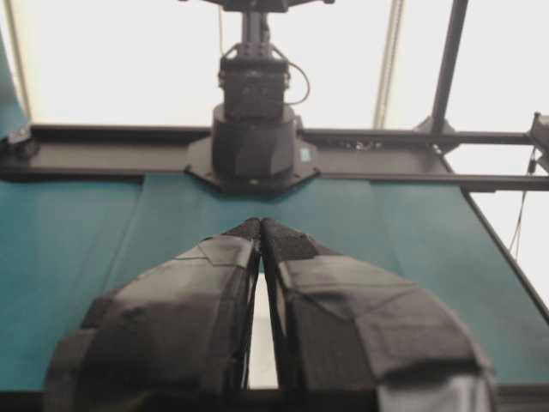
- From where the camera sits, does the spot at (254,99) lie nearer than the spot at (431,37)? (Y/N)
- Y.
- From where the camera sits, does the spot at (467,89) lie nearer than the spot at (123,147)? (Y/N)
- N.
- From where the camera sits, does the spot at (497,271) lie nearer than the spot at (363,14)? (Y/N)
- Y.
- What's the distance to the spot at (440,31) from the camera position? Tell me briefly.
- Roughly 1.29 metres.
